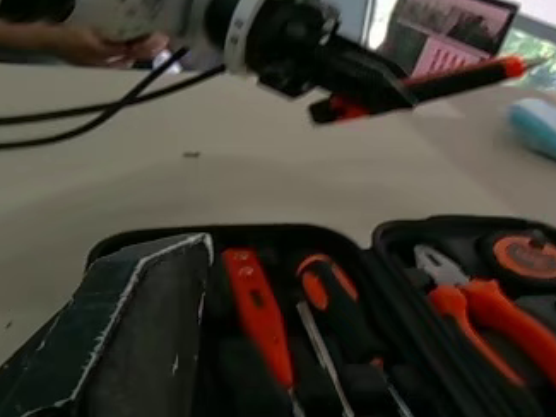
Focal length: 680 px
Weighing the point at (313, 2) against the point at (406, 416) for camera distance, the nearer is the point at (406, 416).
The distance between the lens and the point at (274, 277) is thirty-six centimetres.
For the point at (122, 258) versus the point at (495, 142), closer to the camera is the point at (122, 258).
